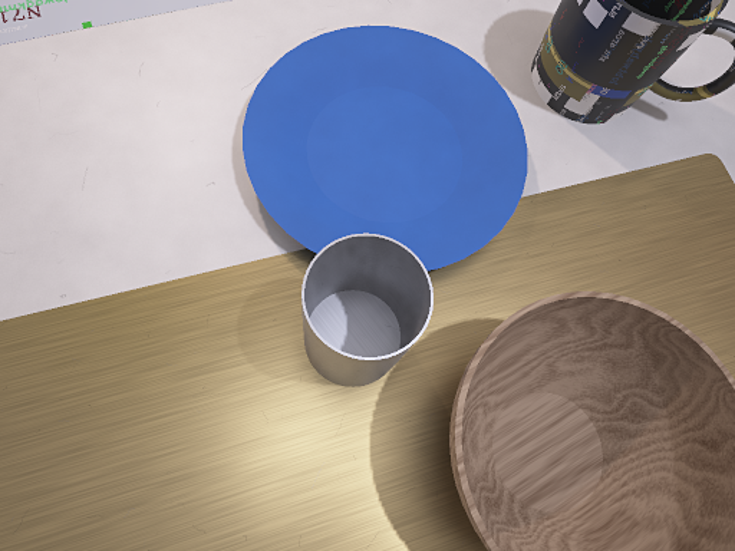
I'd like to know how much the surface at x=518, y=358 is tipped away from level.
54°
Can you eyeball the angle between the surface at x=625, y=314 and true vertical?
8°
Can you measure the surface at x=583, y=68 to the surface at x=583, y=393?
21 cm
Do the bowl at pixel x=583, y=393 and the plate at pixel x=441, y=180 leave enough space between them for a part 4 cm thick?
Yes
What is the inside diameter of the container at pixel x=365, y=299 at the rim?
6 cm
